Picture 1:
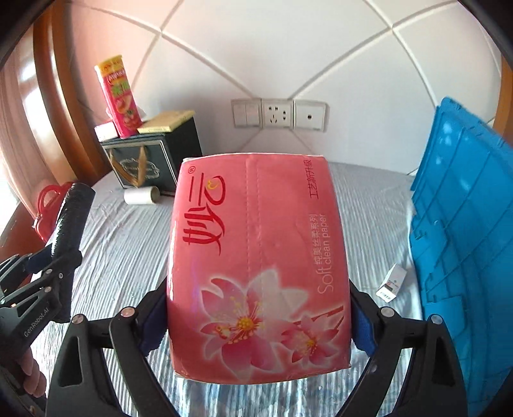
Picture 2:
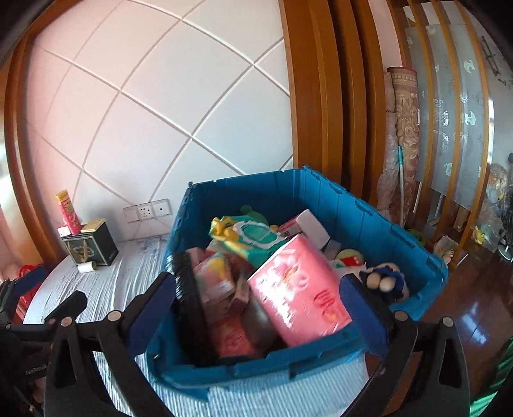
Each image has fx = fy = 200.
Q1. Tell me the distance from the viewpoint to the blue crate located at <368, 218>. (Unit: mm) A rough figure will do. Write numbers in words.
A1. Three hundred forty millimetres.

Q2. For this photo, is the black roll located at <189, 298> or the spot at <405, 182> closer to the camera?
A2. The black roll located at <189, 298>.

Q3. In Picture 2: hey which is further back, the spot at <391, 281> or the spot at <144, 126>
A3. The spot at <144, 126>.

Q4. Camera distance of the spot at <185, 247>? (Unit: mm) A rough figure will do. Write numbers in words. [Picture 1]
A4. Ninety-one millimetres.

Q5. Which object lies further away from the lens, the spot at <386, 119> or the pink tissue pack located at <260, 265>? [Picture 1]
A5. The spot at <386, 119>.

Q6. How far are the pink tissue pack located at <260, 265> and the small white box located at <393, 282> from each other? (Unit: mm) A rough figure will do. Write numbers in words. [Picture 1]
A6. Two hundred ninety-two millimetres.

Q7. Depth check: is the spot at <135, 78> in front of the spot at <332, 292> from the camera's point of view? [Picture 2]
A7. No.

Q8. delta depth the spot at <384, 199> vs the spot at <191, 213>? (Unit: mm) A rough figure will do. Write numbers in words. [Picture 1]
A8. Three hundred eighteen millimetres.

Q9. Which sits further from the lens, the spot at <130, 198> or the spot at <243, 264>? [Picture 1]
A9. The spot at <130, 198>.

